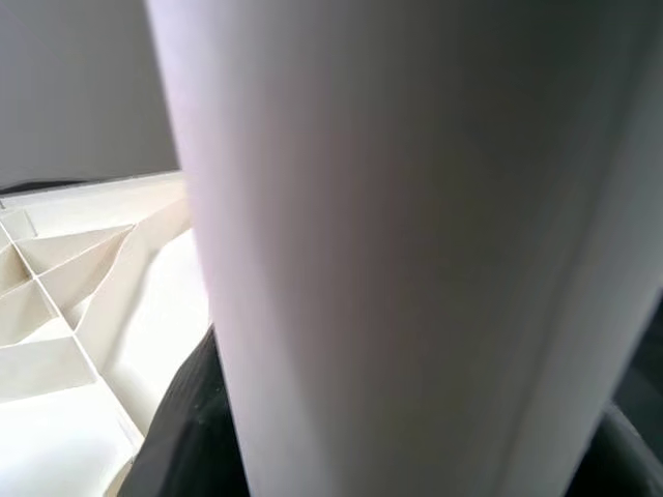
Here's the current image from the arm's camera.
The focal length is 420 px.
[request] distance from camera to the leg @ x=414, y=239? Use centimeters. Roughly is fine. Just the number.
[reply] 5
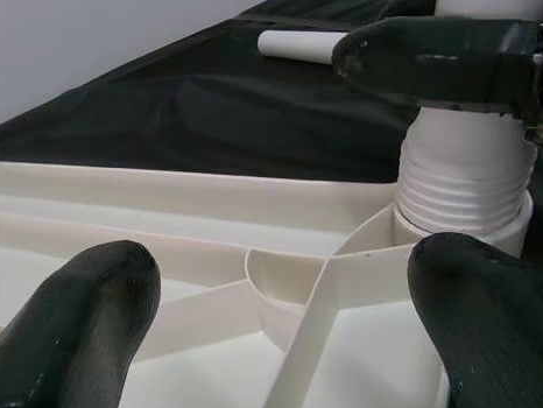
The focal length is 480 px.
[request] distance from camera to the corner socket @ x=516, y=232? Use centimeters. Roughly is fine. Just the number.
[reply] 20
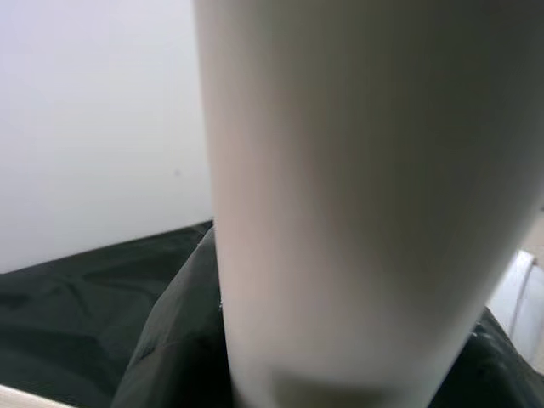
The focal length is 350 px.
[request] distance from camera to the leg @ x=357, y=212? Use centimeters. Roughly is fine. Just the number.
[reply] 5
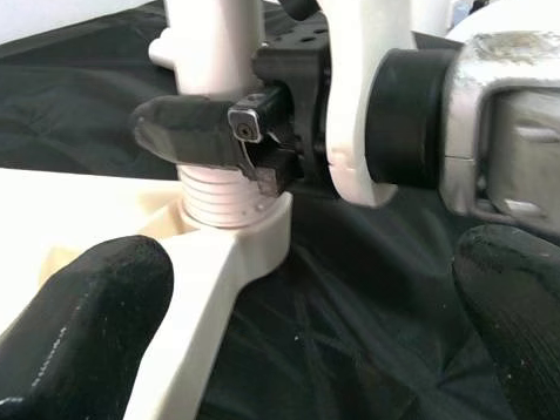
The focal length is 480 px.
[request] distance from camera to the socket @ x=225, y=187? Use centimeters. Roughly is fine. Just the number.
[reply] 20
